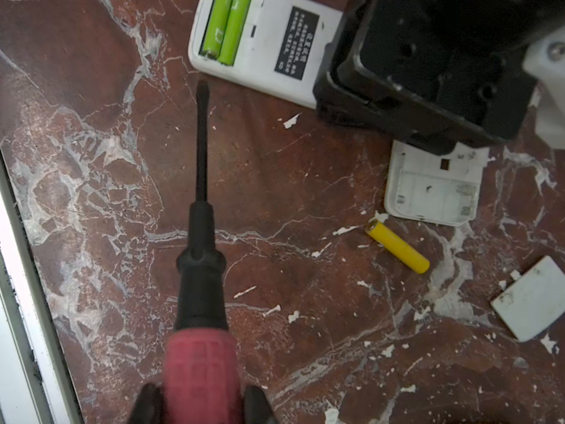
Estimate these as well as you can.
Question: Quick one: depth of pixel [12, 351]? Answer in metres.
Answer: About 0.191 m.

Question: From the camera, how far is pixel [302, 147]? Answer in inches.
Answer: Pixel [302, 147] sits about 9.3 in away.

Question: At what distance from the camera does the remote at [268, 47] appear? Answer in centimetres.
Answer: Depth: 20.7 cm.

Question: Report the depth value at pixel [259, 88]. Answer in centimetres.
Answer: 21.2 cm.

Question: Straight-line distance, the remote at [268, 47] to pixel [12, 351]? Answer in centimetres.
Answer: Around 23.6 cm, point to point.

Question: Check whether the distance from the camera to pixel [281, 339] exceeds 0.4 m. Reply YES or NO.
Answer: NO

